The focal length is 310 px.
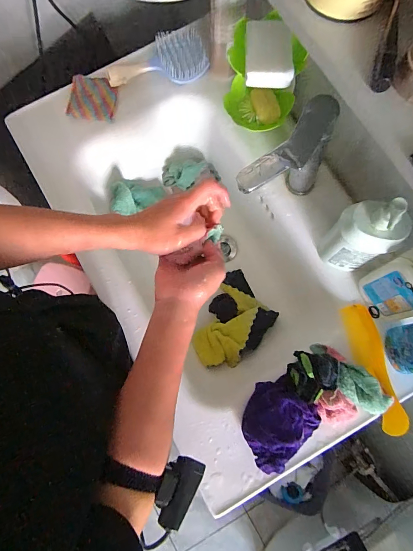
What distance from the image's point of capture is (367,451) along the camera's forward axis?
0.984m

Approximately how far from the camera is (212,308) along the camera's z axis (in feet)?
2.078

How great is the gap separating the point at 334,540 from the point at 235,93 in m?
1.028

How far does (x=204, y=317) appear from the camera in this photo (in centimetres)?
63.5

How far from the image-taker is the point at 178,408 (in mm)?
488

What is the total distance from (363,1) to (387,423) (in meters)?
0.516

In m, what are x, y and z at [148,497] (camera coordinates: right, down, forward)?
(-0.058, 0.221, 0.289)

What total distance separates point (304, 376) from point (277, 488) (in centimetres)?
73.4

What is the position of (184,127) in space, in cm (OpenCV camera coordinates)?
(-4.4, -28.8, 65.0)

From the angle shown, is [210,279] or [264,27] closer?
[210,279]

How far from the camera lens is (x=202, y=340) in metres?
0.573

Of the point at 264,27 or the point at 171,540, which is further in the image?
the point at 171,540

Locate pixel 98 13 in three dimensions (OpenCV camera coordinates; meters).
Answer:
(-0.236, -0.562, 0.734)

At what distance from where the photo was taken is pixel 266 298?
0.623 m

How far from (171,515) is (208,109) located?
2.116 ft

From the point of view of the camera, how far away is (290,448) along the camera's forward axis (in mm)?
419

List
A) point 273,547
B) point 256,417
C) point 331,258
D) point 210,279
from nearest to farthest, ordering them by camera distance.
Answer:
point 210,279 < point 256,417 < point 331,258 < point 273,547

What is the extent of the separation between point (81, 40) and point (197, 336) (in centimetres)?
72.2

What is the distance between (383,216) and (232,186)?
354 millimetres

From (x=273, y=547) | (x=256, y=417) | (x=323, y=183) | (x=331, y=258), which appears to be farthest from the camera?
(x=273, y=547)

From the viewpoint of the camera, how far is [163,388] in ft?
1.106

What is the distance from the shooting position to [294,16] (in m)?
0.340

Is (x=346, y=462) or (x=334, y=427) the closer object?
(x=334, y=427)
